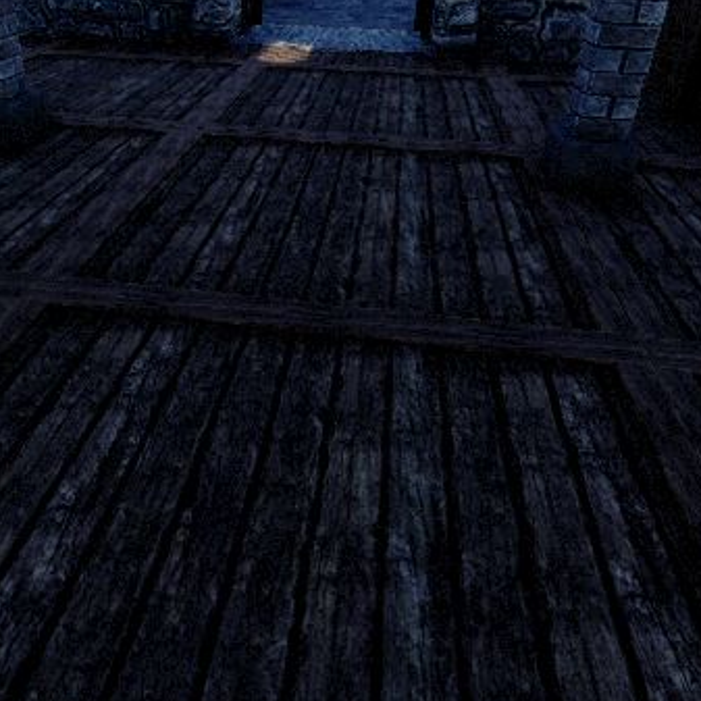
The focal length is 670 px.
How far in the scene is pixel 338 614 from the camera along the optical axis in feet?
6.57

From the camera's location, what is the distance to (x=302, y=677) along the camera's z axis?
184cm

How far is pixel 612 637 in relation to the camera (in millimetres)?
2050

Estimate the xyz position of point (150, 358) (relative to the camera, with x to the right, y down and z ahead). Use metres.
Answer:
(-0.90, 0.03, 2.92)

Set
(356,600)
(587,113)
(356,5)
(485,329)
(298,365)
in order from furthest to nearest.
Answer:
(356,5), (587,113), (485,329), (298,365), (356,600)

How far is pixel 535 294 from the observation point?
145 inches

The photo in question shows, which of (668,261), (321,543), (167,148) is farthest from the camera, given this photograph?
(167,148)

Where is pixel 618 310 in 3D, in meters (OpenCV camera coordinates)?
(1.33, -0.22, 3.52)

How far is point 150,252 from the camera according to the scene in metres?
3.75

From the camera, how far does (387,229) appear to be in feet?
13.9

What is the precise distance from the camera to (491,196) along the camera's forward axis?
4.82 m

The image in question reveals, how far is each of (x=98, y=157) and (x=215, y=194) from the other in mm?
1250

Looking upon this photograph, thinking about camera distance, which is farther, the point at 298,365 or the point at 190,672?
the point at 298,365

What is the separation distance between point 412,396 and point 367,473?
19.9 inches

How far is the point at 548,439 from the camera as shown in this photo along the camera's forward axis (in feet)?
8.91

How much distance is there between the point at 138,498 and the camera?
2269 millimetres

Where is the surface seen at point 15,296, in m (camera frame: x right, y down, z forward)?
(-1.70, -0.28, 3.19)

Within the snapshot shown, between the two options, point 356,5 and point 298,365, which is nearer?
point 298,365

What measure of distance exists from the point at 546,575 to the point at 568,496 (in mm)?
374

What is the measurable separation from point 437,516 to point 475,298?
1541mm

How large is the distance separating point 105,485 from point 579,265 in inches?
113

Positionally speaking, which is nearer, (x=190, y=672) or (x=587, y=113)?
(x=190, y=672)

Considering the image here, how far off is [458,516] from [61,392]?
1.63 meters
